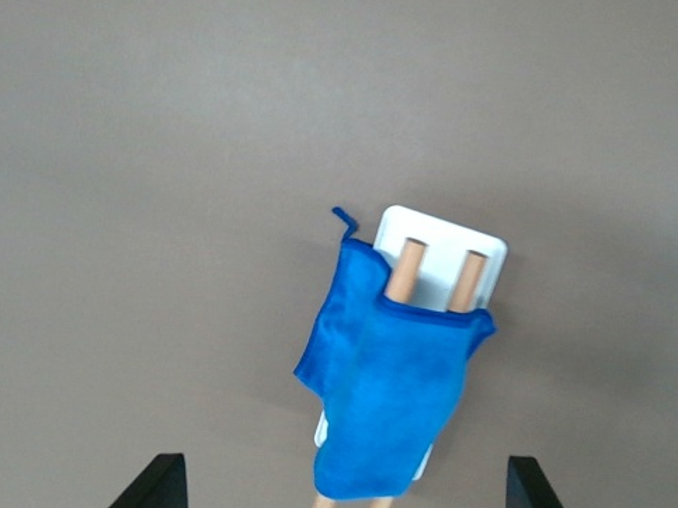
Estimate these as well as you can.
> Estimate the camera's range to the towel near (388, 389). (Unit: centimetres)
Around 35.7 cm.
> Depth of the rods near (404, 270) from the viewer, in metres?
Around 0.340 m.
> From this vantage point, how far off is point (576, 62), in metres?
It's about 0.424 m away.
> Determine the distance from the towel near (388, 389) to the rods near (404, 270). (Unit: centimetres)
Just about 8.3 cm.
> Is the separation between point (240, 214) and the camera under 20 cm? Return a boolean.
False
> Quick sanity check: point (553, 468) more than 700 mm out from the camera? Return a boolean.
False
